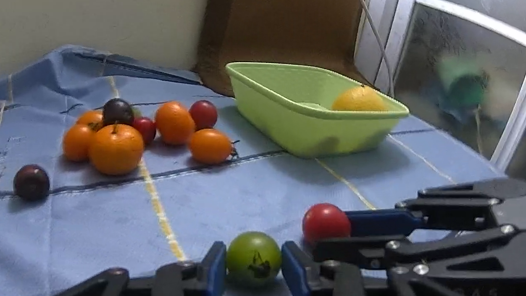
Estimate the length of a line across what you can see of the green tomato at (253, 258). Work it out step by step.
Actual size ≈ 2.8 cm
Edge pixels: (253, 231), (253, 288)
Apparent size = 288 - 231 = 57 px
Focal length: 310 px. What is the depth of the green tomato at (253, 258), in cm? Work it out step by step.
Depth = focal length * actual size / apparent size = 310 * 2.8 / 57 = 15.2 cm
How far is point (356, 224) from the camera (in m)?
0.191
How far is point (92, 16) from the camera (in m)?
0.353
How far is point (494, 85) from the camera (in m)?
0.484
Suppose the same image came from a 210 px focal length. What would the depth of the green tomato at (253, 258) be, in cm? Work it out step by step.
Depth = focal length * actual size / apparent size = 210 * 2.8 / 57 = 10.3 cm
